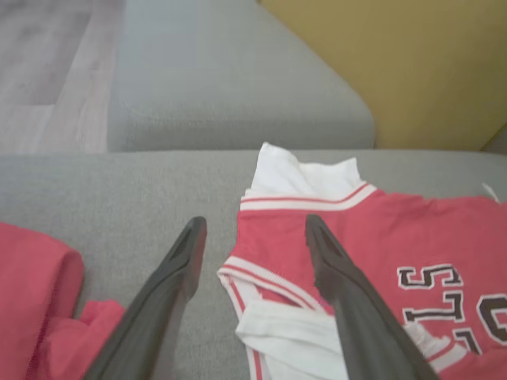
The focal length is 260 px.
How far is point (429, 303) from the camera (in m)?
0.216
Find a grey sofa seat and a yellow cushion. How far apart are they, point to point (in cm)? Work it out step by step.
Grey sofa seat: at (224, 86), depth ≈ 47.7 cm
Yellow cushion: at (445, 61), depth ≈ 47.6 cm
Difference across the image ≈ 42.3 cm
Depth difference = 47.7 - 47.6 = 0.1 cm
Straight-line distance = sqrt(difference across the image^2 + depth difference^2) = sqrt(42.3^2 + 0.1^2) = 42.3 cm
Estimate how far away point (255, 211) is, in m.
0.247
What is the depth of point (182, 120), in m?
0.428
